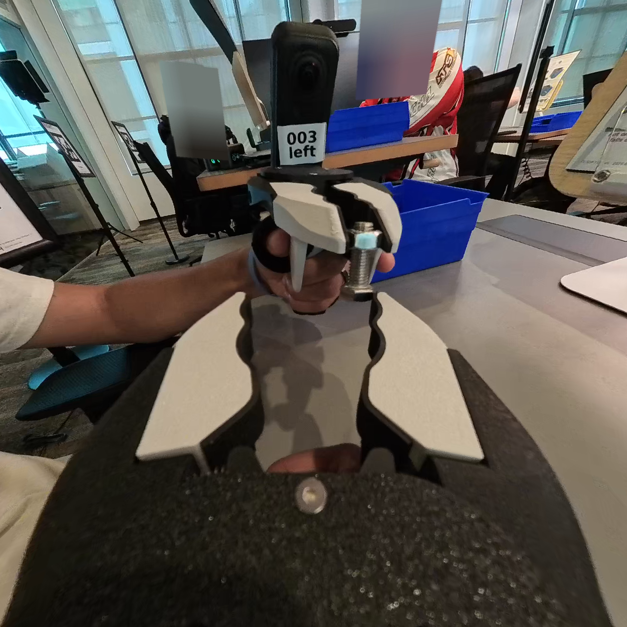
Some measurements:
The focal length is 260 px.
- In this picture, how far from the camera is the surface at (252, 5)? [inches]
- ~141.6 in
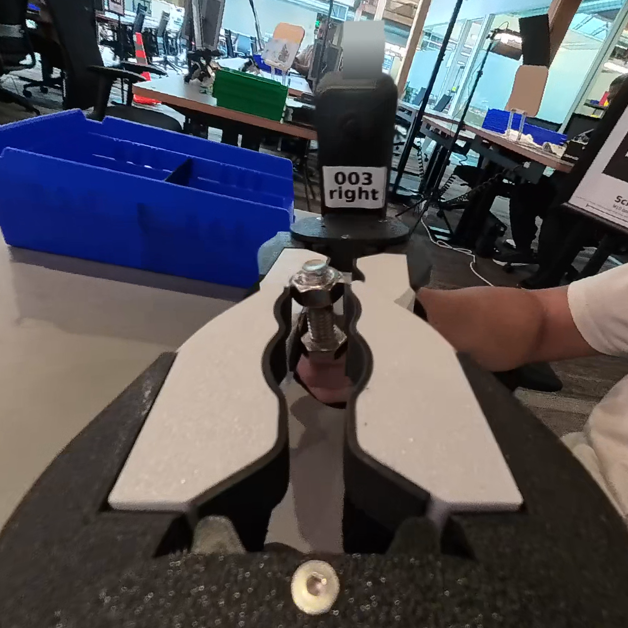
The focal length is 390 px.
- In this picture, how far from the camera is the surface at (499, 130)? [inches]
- ~105.4 in
